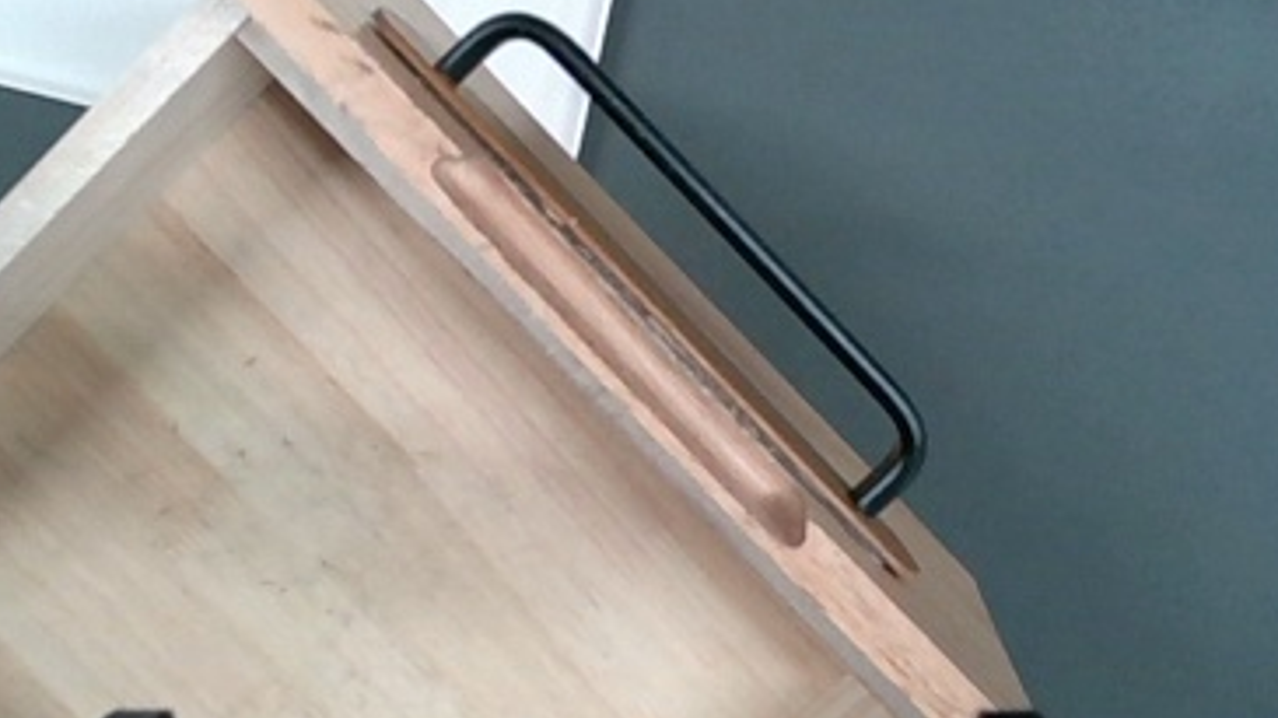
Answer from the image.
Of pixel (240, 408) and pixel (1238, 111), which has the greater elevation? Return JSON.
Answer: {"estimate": "pixel (240, 408)"}
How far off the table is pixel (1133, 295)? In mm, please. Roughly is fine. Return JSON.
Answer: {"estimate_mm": 0}
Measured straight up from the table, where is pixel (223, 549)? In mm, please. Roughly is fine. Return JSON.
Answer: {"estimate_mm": 209}
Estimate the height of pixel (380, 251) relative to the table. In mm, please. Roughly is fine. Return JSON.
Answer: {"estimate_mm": 203}
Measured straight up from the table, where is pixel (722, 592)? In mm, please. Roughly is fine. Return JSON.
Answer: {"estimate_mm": 207}
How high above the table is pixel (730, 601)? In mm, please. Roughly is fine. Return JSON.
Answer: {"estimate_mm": 207}
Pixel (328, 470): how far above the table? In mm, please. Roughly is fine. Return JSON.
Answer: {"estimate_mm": 207}
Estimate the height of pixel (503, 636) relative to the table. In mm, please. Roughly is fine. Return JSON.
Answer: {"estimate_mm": 208}
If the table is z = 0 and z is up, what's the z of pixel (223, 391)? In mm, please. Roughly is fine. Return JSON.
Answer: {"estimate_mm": 207}
